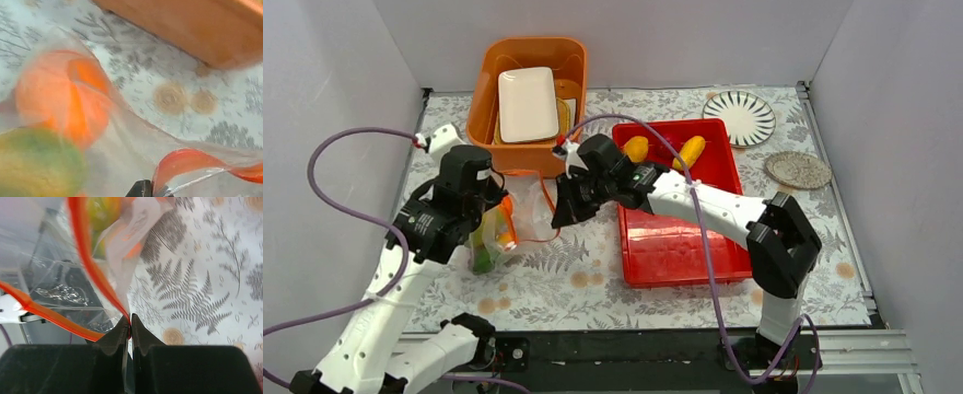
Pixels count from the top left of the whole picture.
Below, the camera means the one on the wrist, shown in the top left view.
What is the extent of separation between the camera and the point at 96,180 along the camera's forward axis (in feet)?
1.124

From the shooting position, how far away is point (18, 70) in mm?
401

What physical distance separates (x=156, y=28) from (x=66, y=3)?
0.102m

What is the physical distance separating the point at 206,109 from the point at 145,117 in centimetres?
7.5

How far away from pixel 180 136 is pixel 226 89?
83 mm

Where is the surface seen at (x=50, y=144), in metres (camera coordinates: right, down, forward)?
(-0.068, 0.039, 0.324)

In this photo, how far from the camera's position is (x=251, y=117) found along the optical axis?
0.453 m

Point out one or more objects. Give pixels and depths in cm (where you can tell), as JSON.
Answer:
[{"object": "bag", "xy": [47, 152], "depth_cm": 32.2}, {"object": "orange-red zipper", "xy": [242, 172]}, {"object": "mango", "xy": [13, 173]}]

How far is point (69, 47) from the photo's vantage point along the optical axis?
0.416m

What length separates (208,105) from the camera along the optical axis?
1.451 ft

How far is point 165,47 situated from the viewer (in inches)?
17.55

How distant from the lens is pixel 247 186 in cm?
43.4

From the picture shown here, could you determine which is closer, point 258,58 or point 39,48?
point 258,58

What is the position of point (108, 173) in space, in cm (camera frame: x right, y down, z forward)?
(-2.1, 6.9, 34.9)

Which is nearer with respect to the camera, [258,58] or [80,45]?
[258,58]

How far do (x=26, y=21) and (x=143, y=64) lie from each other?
0.130 meters

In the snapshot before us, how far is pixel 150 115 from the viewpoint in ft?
1.388

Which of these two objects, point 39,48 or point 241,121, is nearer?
point 39,48
